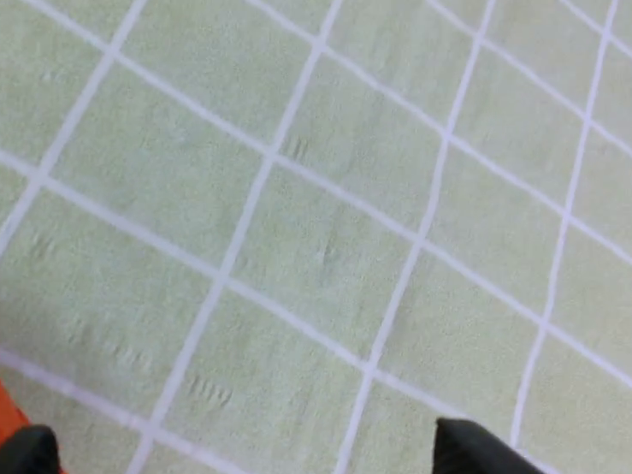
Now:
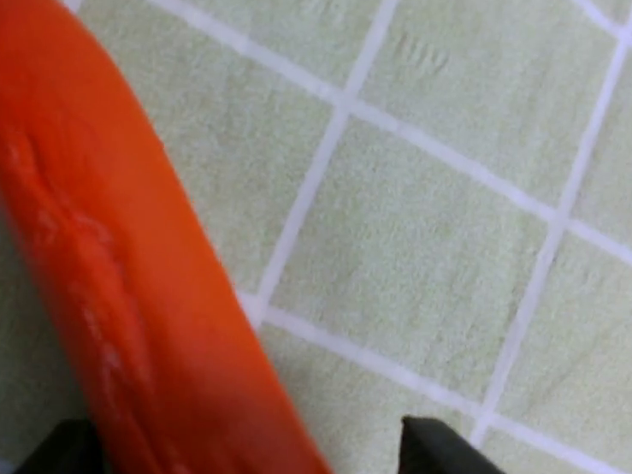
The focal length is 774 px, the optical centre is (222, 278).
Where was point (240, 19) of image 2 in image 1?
[66, 370]
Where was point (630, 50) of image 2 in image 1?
[374, 380]
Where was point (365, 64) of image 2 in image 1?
[166, 401]
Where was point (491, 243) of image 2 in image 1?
out of view
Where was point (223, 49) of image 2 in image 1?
[51, 394]
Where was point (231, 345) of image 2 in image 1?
out of view
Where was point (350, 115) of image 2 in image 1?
[154, 441]
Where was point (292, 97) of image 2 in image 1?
[107, 429]
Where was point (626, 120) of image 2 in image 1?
[373, 435]
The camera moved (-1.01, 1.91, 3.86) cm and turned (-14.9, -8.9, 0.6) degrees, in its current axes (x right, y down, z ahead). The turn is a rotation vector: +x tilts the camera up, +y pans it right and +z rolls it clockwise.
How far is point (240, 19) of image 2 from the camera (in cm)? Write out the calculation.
Same point in image 1: (66, 370)
Lens distortion: small
With the camera's turn undone = (66, 370) rotated by (14.9, 8.9, -0.6) degrees = (189, 168)
Shift in y = 168 - 19 = 149 px
Pixels from centre = 168 - 278 = -110 px
Depth = (focal length · move down - pixels from centre · move ahead) / shift = (774 · 1.91 - (-110) · 3.86) / 149 = (1478.34 - (-424.6)) / 149 = 1902.94 / 149 = 12.8 cm
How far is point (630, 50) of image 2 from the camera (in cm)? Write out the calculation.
Same point in image 1: (374, 380)
Lens distortion: small
With the camera's turn undone = (374, 380) rotated by (14.9, 8.9, -0.6) degrees = (505, 175)
Shift in x = 505 - 630 = -125 px
Pixels from centre = 505 - 222 = 283 px
Depth = (focal length · move right - pixels from centre · move ahead) / shift = (774 · (-1.01) - 283 · 3.86) / (-125) = (-781.74 - 1092.38) / (-125) = -1874.12 / (-125) = 15.0 cm
